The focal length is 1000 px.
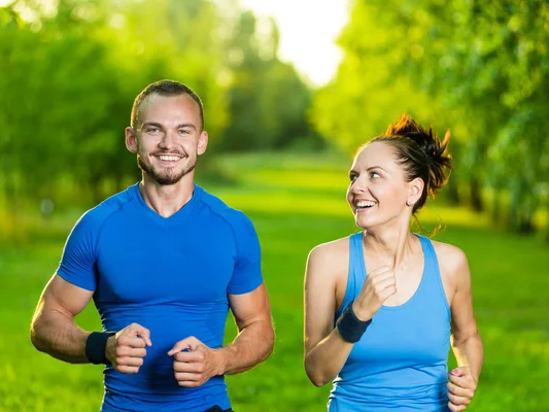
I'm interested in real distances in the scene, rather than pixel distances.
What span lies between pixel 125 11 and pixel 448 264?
182 feet

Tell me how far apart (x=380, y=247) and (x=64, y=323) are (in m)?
1.41

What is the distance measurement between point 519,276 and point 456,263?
63.5ft

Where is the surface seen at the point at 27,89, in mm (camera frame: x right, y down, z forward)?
(-6986, -3304, 28358)

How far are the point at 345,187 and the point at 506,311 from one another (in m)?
52.4

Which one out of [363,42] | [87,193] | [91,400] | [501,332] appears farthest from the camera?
[87,193]

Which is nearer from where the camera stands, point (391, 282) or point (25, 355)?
point (391, 282)

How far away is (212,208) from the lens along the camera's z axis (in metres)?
4.33

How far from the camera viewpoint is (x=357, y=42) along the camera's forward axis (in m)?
34.6

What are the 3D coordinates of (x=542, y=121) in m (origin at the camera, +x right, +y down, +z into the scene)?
(3.64, -1.16, 13.56)

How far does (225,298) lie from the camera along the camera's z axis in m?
4.34

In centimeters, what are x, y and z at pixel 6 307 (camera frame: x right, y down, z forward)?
(-469, 178, 1757)

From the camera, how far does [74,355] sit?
13.5ft

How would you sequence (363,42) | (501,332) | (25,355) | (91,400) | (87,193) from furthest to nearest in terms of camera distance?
(87,193) → (363,42) → (501,332) → (25,355) → (91,400)

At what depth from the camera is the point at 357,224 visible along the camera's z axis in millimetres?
4274

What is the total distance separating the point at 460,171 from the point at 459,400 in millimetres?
26315

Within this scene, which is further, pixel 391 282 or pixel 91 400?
pixel 91 400

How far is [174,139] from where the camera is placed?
13.7ft

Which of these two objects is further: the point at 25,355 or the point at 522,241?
the point at 522,241

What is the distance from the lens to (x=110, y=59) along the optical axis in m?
40.6

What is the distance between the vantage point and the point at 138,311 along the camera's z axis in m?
4.17

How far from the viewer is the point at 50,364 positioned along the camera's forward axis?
11.7 meters

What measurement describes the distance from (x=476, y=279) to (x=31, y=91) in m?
13.9
